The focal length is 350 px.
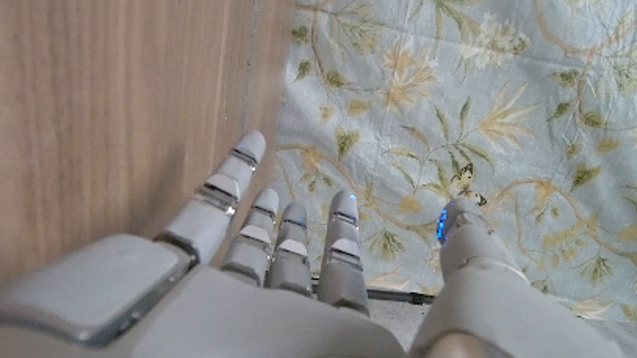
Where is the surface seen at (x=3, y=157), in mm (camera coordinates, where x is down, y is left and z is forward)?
(-5, 79, 88)

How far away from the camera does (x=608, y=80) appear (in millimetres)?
573

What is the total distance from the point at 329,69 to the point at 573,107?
0.409 m

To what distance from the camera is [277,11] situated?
42.0 centimetres

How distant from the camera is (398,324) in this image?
65.7 centimetres

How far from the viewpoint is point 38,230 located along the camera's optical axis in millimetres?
102

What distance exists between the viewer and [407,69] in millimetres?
581

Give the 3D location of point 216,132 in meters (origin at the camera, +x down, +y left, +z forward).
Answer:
(-0.031, 0.074, 0.259)

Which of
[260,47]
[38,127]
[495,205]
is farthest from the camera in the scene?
[495,205]

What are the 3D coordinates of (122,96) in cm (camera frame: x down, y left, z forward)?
(-2.9, 7.5, 13.6)

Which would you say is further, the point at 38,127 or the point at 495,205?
the point at 495,205

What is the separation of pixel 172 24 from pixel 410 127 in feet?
1.620

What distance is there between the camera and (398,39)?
56.9cm

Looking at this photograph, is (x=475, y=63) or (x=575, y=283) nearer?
(x=475, y=63)

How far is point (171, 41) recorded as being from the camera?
0.169 m

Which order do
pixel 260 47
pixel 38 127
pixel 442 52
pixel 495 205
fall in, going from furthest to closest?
pixel 495 205 > pixel 442 52 > pixel 260 47 > pixel 38 127

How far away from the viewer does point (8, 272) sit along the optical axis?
0.305ft

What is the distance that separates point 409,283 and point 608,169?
397mm

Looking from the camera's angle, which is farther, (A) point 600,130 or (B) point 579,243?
(B) point 579,243

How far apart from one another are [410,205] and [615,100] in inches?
14.23

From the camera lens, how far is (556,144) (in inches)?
24.03

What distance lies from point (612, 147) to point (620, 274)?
263 mm
